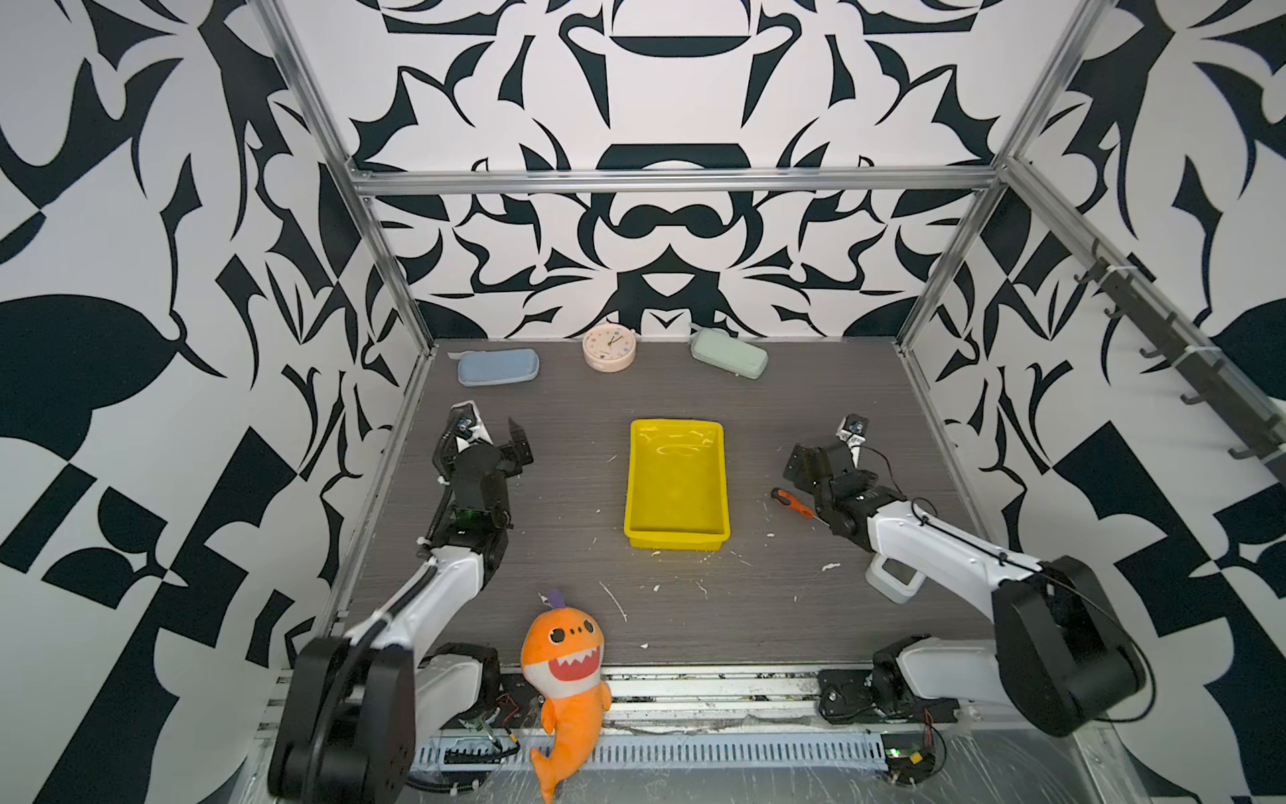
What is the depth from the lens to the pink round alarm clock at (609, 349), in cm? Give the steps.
Edges: (581, 349), (637, 349)
True size ≈ 13.1 cm
Apparent size = 637 − 581 = 56 px
Focal length ≈ 510 px
Depth = focal length × true size / apparent size = 510 × 13.1 / 56 = 119.3 cm
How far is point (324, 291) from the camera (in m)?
0.906
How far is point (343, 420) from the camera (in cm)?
96.1
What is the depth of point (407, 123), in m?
0.881
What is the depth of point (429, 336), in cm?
127.1
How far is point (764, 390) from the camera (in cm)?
115.6
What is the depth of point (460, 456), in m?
0.656
